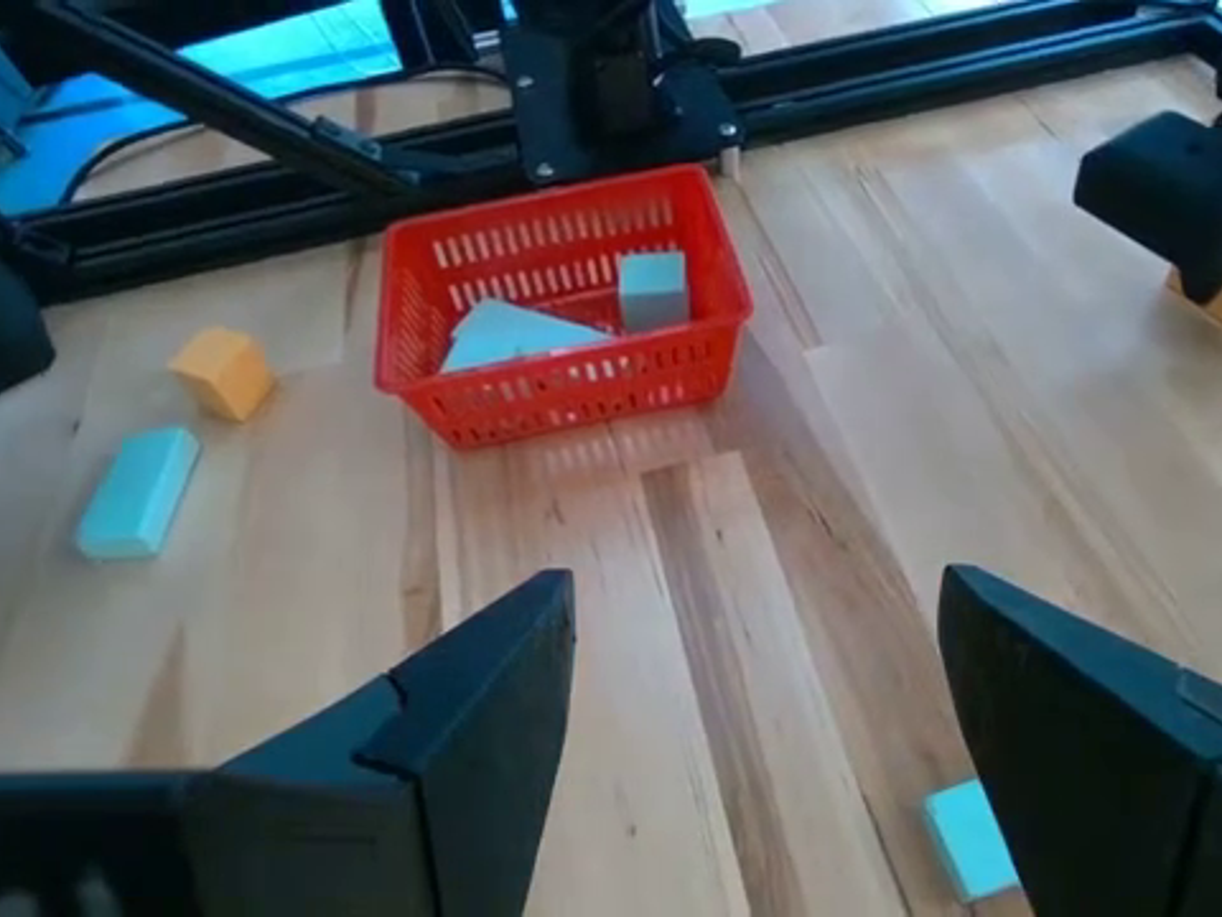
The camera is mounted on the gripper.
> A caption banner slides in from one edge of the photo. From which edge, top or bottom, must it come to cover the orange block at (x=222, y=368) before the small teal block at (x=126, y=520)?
top
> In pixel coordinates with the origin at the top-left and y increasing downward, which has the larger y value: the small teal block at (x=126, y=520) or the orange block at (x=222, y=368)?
the small teal block
